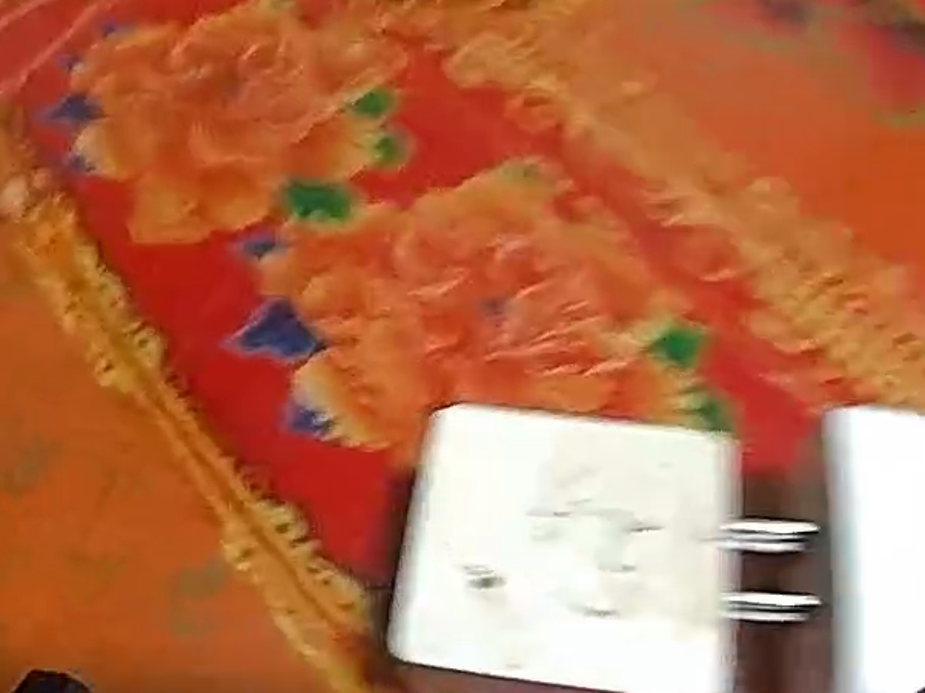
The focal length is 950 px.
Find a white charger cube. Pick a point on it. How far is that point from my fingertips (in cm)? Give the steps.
Where the fingertips would meet: pixel (497, 650), depth ≈ 13.1 cm
White charger cube: pixel (563, 573), depth ≈ 14.5 cm
Forward = object depth - fingertip depth = 14.5 - 13.1 = 1.4 cm
Right of the fingertips ≈ 1.0 cm
Down from the fingertips ≈ -0.8 cm
Straight-line distance = √(forward² + right² + down²) = √(1.4² + 1.0² + (-0.8)²) = 1.9 cm
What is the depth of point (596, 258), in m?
0.22
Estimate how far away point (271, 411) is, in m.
0.19
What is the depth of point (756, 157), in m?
0.24
